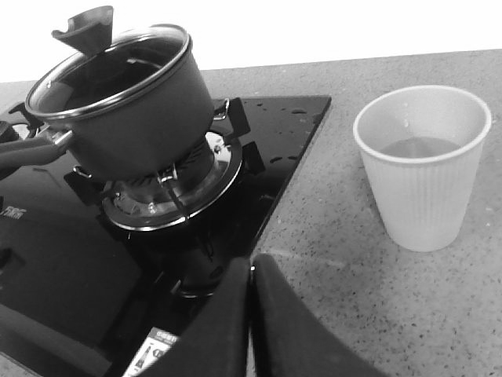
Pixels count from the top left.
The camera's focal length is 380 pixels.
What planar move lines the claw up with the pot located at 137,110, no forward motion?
Left 0.099 metres; up 0.010 metres.
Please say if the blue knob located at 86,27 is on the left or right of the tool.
Left.
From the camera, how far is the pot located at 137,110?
~0.337 metres.
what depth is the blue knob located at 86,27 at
~0.342 metres.
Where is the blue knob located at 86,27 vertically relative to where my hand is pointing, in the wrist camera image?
Up 0.077 metres.
